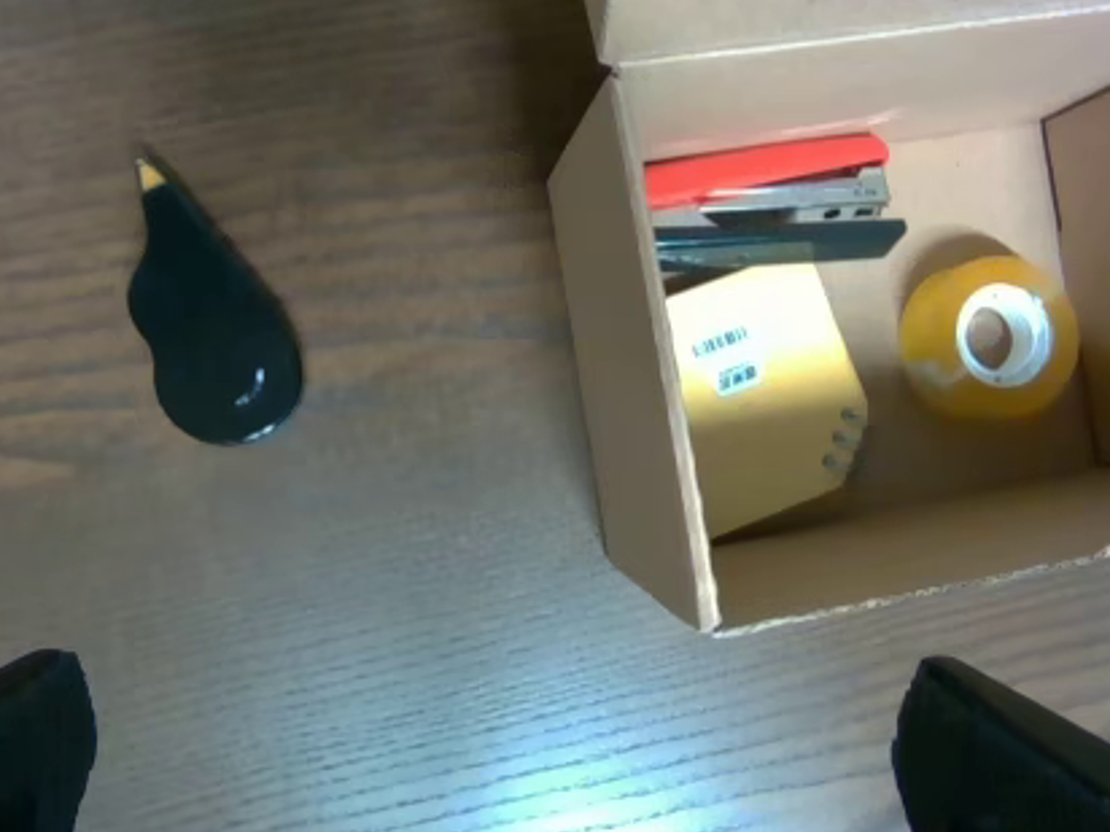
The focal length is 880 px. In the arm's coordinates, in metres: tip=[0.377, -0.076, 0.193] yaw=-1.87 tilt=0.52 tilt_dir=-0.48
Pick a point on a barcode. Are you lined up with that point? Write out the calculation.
Barcode: at (728, 337)
Where the gripper would land: (418, 527)
Gap right in the image ≈ 0.101 m
Gap up in the image ≈ 0.065 m
Image right, in the arm's axes = (cos(yaw), sin(yaw)) = (cos(-1.87), sin(-1.87)) = (-0.295, -0.956)
Image up, in the arm's axes = (-sin(yaw), cos(yaw)) = (0.956, -0.295)
Move = gap right · image right + gap up · image up = 0.101 · (-0.295, -0.956) + 0.065 · (0.956, -0.295) = (0.032, -0.116) m
Goal = tip + move = (0.377, -0.076) + (0.032, -0.116) = (0.409, -0.192) m
Length of the move = √(0.032² + (-0.116)²) = 0.120 m
Lined up (within 0.02 m)? 0.120 ≥ 0.02, so no
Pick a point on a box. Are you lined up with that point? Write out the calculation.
Box: at (1081, 52)
Where the gripper would land: (418, 527)
Gap right in the image ≈ 0.187 m
Gap up in the image ≈ 0.144 m
Image right, in the arm's axes = (cos(yaw), sin(yaw)) = (cos(-1.87), sin(-1.87)) = (-0.295, -0.956)
Image up, in the arm's axes = (-sin(yaw), cos(yaw)) = (0.956, -0.295)
Move = gap right · image right + gap up · image up = 0.187 · (-0.295, -0.956) + 0.144 · (0.956, -0.295) = (0.082, -0.221) m
Goal = tip + move = (0.377, -0.076) + (0.082, -0.221) = (0.459, -0.297) m
Length of the move = √(0.082² + (-0.221)²) = 0.236 m
Lined up (within 0.02 m)? 0.236 ≥ 0.02, so no
